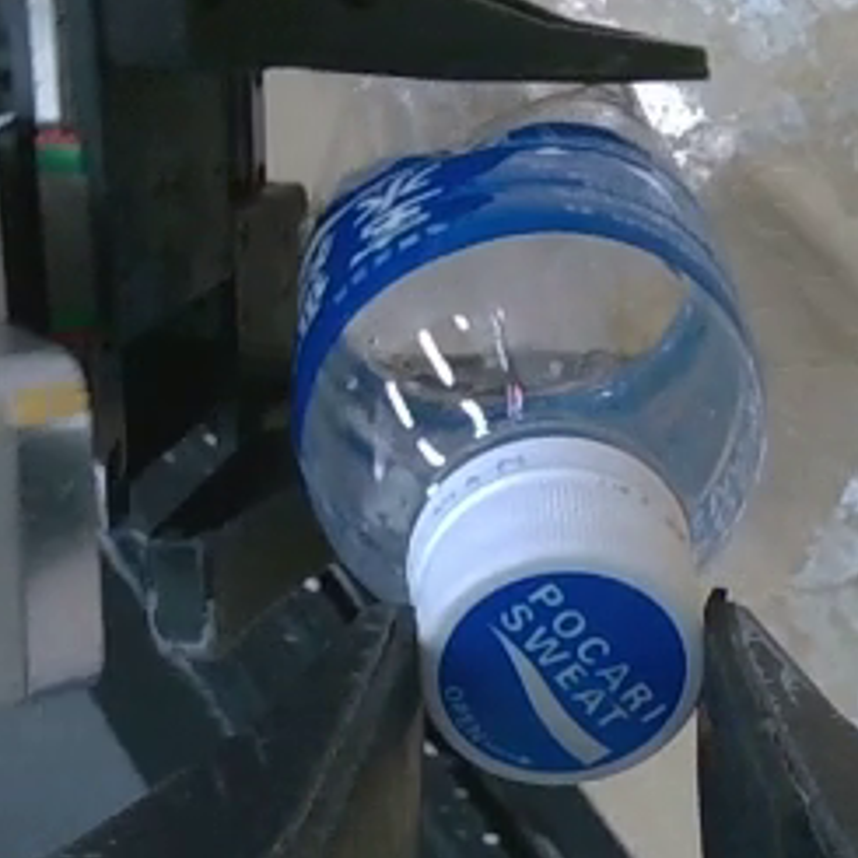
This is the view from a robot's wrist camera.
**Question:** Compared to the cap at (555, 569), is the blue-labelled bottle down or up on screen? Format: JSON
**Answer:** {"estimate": "up"}

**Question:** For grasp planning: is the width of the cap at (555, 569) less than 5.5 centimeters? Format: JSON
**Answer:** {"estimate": true}

